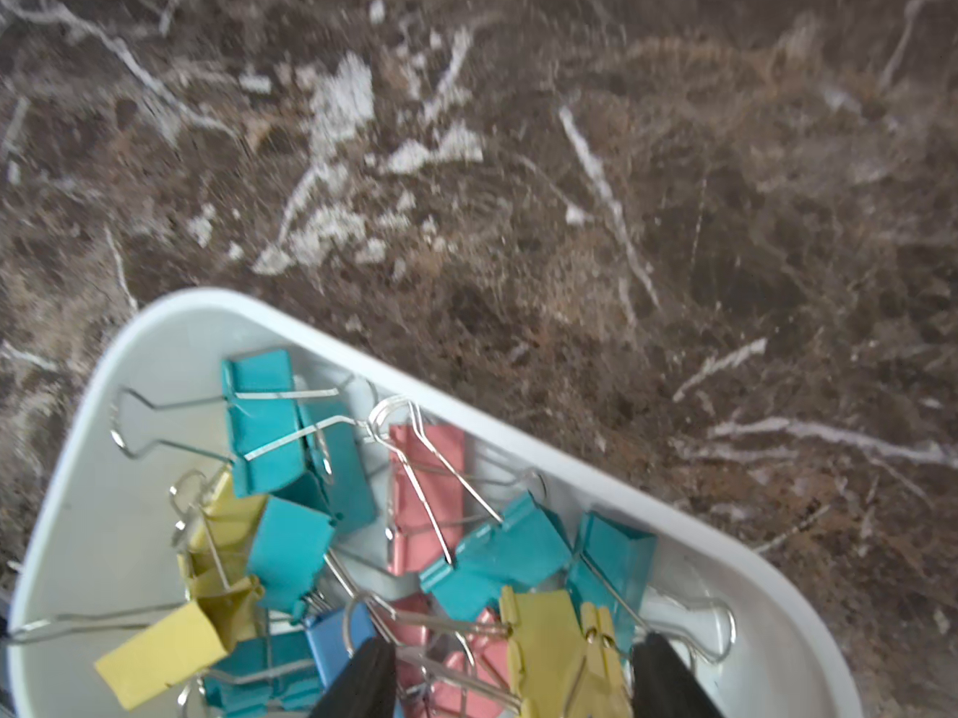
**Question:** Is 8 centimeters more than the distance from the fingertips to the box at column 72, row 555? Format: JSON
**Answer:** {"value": false}

